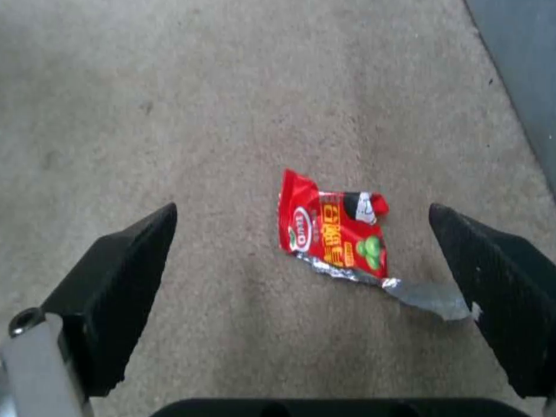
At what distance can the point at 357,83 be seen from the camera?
0.759 ft

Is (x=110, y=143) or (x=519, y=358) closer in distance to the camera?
(x=519, y=358)

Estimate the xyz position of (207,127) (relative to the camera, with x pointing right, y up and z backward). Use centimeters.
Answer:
(-5.1, 4.4, -20.8)

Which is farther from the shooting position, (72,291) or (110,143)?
(110,143)

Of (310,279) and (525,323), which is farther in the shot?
(310,279)

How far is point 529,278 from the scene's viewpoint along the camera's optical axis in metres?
0.073

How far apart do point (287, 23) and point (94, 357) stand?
0.808ft

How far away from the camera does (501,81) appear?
230 millimetres

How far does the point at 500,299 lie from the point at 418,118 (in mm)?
162

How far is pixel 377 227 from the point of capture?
0.543 feet

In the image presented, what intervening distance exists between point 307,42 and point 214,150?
0.113m

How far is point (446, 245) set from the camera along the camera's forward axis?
108mm

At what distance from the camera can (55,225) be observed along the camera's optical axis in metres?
0.177

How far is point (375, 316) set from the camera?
0.162 m

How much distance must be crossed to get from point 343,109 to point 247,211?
0.098 metres

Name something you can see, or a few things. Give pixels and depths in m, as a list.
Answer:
- red wrapper (332, 233): 0.169 m
- carpet (171, 114): 0.212 m

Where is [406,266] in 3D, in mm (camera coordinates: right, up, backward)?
(79, -27, -176)

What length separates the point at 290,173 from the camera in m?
0.177
